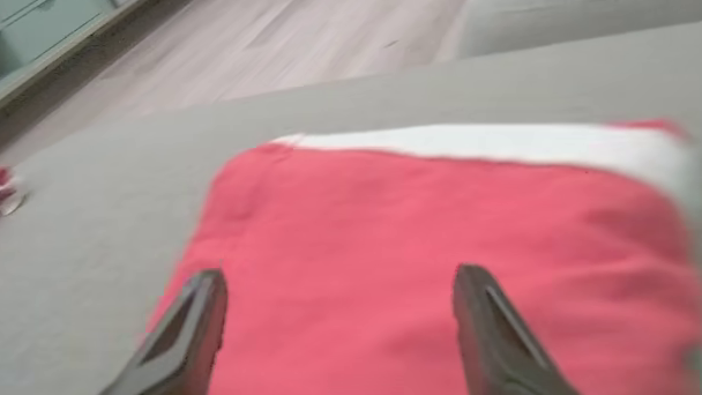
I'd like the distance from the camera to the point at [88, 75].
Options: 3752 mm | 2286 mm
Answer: 2286 mm
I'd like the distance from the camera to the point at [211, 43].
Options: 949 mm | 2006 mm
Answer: 2006 mm
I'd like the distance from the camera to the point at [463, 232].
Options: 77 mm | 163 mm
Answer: 163 mm
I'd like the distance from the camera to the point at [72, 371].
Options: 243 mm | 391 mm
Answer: 243 mm
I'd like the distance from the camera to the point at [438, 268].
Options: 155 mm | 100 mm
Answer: 155 mm
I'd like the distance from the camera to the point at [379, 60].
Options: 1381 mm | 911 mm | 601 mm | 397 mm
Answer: 1381 mm
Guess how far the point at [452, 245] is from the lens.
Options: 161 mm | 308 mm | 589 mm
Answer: 161 mm
